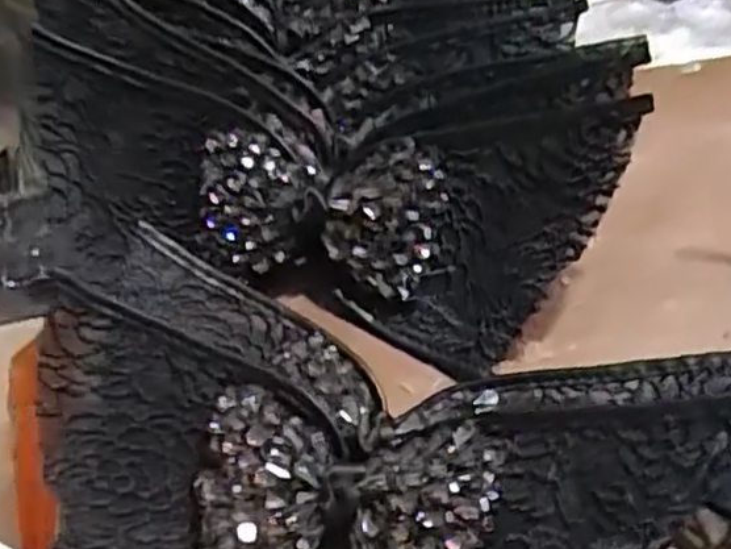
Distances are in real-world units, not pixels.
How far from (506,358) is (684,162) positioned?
4.63 inches

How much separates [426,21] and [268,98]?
0.077 m

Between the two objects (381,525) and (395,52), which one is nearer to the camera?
(381,525)

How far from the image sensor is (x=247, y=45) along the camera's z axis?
0.362 metres

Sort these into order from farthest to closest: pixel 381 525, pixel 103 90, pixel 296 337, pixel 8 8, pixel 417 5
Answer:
pixel 8 8
pixel 417 5
pixel 103 90
pixel 296 337
pixel 381 525

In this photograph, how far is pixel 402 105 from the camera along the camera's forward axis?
343 millimetres

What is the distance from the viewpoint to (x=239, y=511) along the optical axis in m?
0.258

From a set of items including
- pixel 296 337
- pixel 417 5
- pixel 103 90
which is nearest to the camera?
pixel 296 337

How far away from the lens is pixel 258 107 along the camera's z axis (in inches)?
13.17

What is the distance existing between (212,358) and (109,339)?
3.3 cm

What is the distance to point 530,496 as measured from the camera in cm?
24.5

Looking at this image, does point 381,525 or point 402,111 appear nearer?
point 381,525

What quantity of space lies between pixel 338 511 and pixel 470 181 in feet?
0.417

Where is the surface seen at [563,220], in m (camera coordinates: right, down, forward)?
(0.066, -0.017, 0.298)

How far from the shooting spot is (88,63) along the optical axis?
0.335 metres

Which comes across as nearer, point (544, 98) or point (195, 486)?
point (195, 486)

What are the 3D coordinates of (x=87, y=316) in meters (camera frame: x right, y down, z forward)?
(-0.088, 0.014, 0.281)

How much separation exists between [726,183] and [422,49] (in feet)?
0.426

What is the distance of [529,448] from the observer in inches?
9.78

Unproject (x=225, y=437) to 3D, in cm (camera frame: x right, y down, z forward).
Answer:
(-4.3, 5.0, 26.5)

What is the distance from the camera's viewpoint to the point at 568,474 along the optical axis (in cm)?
24.1

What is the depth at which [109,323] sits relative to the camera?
11.03 inches

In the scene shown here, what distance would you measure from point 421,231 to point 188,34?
0.403 feet
